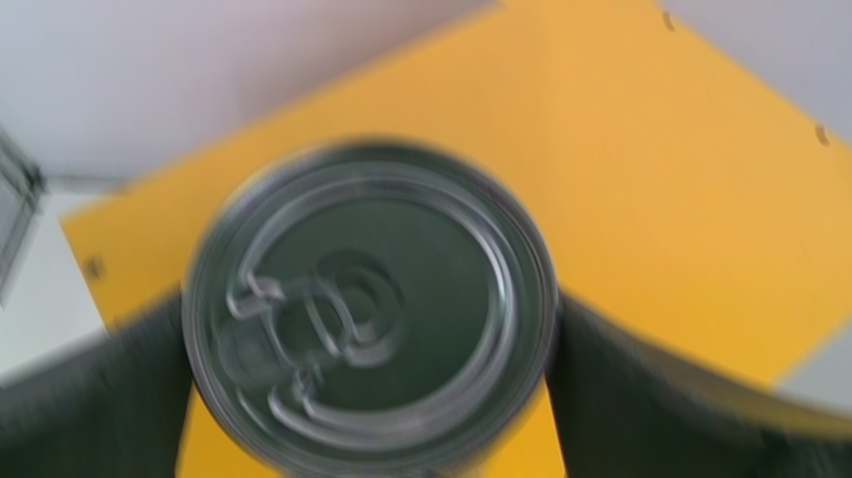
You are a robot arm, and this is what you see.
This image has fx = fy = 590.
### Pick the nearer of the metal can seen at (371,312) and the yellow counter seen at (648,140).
metal can

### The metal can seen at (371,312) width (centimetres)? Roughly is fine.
8

